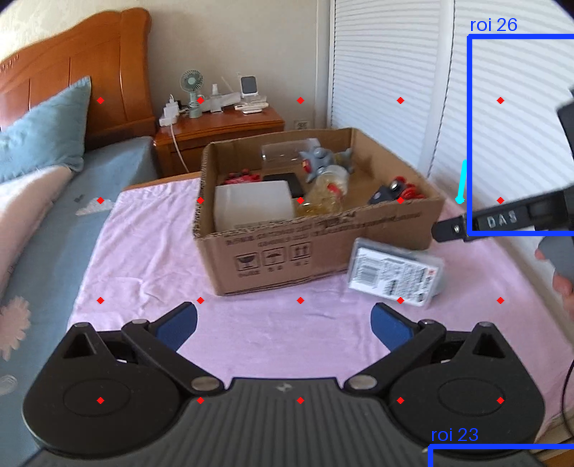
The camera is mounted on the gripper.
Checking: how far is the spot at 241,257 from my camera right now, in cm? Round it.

23cm.

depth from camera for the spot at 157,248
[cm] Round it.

32cm.

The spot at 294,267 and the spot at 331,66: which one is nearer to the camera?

The spot at 294,267.

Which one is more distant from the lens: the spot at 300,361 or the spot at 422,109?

The spot at 422,109.

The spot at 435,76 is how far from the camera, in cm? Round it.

51cm.

